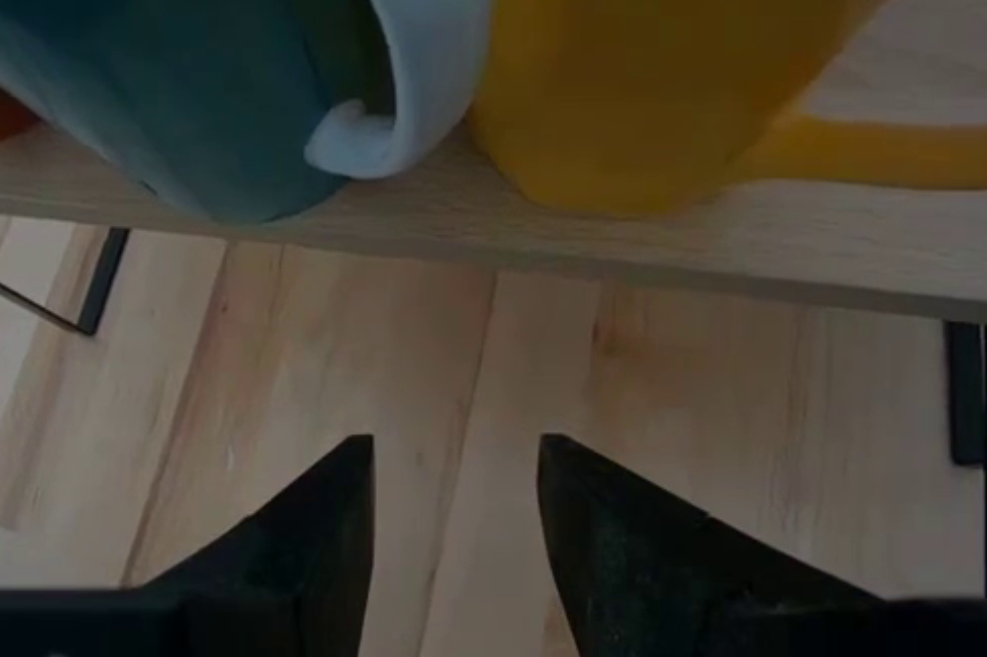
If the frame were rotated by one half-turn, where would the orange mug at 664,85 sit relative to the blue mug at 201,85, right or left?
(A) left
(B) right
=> (A) left
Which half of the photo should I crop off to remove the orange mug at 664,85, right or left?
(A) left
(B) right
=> (B) right
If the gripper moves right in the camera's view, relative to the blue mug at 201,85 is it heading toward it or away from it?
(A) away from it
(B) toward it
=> (A) away from it
